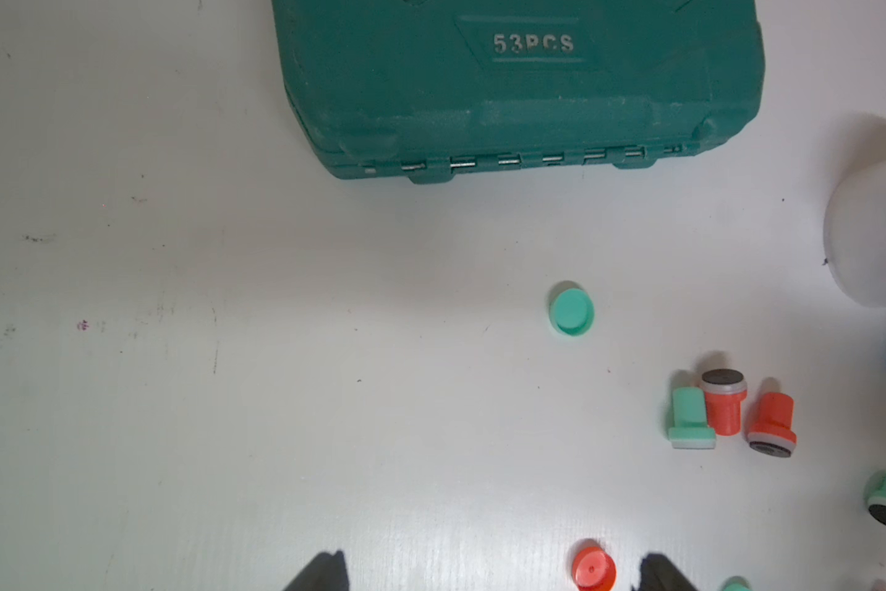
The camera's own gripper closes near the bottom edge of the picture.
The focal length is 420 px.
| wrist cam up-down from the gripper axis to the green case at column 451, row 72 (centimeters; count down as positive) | -10.5 |
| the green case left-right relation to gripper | left |
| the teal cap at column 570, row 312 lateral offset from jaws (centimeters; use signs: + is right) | 4.7 |
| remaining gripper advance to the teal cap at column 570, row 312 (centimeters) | 16.8 |
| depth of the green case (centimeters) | 18.3 |
